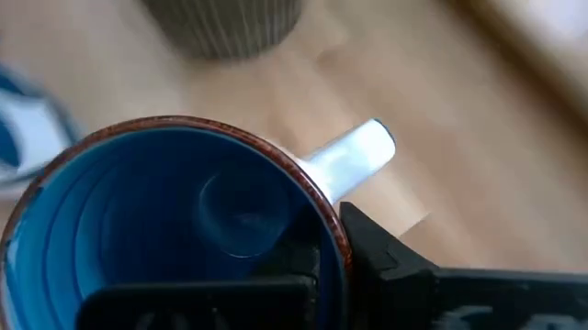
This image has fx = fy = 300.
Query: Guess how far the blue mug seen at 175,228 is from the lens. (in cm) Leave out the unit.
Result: 13
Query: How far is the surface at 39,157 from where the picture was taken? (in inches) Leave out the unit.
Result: 7
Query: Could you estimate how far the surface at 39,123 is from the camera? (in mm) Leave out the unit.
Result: 162
